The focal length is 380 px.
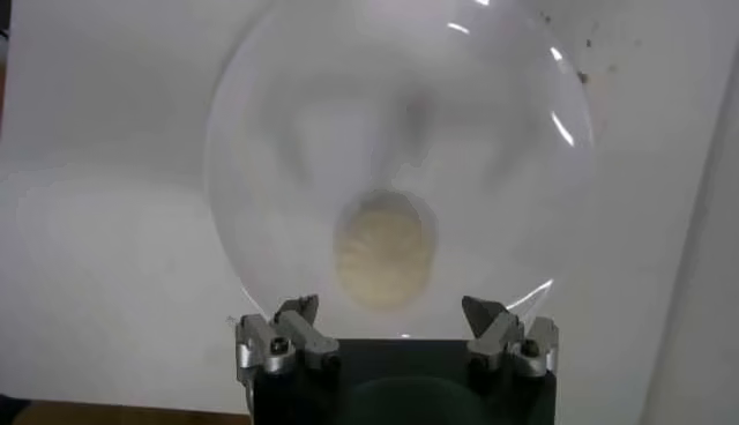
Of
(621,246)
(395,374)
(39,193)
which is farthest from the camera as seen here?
(621,246)

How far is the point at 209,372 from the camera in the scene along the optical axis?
0.320m

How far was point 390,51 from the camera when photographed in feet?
0.998

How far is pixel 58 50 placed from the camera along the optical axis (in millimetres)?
275

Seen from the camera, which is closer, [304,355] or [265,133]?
[304,355]

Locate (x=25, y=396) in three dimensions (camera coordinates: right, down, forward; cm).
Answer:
(-27.8, 14.6, 30.1)

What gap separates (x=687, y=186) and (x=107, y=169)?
518 millimetres

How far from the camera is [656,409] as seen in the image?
1.287 ft

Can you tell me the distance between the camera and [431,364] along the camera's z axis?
149 millimetres

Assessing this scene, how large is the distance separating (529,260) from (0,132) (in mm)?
436

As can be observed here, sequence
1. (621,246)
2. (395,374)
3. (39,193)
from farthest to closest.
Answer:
1. (621,246)
2. (39,193)
3. (395,374)

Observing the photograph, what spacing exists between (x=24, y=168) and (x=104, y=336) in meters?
0.142

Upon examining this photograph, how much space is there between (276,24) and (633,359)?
0.456 meters

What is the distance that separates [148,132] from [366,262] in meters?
0.201

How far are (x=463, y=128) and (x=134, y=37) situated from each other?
26.7cm

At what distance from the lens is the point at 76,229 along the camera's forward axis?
0.291m

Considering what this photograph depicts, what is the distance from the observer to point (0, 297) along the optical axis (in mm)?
289

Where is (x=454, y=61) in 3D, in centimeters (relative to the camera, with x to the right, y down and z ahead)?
(6.7, -12.7, 31.3)

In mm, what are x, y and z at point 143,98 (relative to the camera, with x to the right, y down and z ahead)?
(-177, -88, 288)

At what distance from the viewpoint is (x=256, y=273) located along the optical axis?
30.8cm

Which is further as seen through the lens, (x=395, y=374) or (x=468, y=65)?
(x=468, y=65)

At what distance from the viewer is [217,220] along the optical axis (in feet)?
0.974

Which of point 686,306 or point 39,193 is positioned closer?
point 39,193
